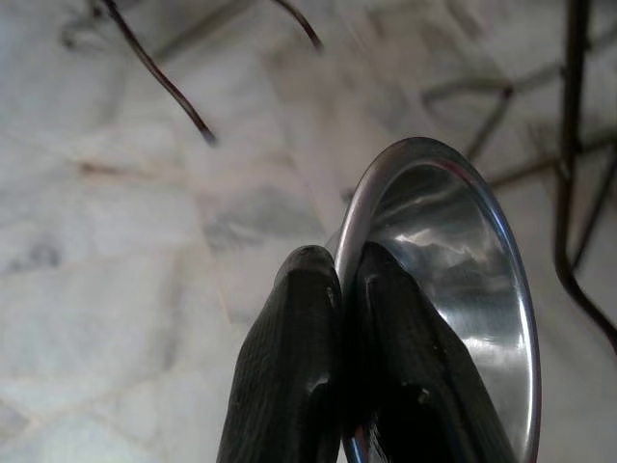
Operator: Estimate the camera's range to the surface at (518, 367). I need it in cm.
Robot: 16.2 centimeters
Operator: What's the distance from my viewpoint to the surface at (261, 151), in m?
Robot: 0.987 meters
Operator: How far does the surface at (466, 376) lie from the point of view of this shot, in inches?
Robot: 2.4 inches
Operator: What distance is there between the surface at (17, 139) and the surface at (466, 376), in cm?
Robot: 125.3 centimeters
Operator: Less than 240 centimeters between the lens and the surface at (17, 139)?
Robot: Yes
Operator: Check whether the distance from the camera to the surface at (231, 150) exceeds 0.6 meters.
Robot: Yes
